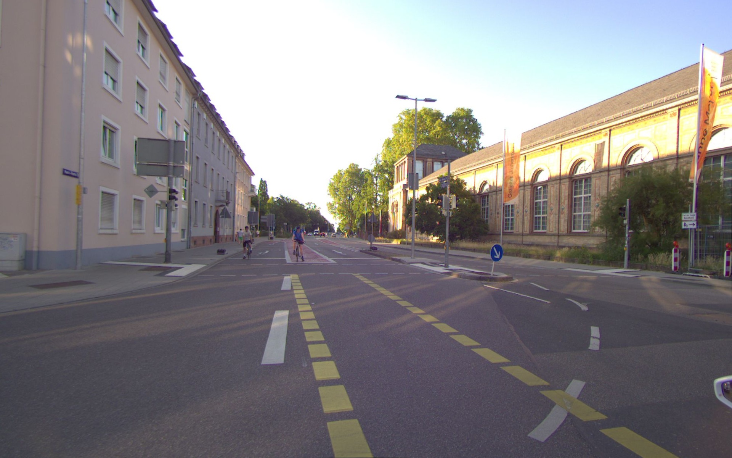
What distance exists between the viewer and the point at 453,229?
4124 centimetres

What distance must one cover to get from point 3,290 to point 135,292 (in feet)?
8.53

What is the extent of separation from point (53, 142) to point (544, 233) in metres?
34.5

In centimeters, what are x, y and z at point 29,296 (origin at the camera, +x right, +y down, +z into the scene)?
(-705, 129, 780)

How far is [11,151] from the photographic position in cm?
1124

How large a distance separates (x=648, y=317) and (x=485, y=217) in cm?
3880

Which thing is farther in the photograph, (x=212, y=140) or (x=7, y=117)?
(x=212, y=140)

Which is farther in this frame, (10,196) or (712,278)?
(712,278)

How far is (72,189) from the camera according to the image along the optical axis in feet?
40.5

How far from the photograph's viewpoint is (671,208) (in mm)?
19032

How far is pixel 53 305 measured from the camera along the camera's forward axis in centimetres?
709

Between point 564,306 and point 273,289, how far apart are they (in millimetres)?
6503

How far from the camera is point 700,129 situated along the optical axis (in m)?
17.8

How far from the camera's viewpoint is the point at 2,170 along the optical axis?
11207mm

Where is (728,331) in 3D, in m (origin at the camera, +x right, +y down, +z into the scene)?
(5.85, 1.56, 6.11)

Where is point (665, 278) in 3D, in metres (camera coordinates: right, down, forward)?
(11.97, 1.79, 15.16)

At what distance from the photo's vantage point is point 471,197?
45934mm

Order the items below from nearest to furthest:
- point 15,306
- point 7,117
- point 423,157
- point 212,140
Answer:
point 15,306 < point 7,117 < point 212,140 < point 423,157

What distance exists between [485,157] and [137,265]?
3956 centimetres

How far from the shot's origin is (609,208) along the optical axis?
70.0ft

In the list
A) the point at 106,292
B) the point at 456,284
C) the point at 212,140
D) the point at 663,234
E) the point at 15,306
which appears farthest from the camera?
the point at 212,140

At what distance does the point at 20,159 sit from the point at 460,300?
13.4m

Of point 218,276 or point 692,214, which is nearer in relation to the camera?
point 218,276
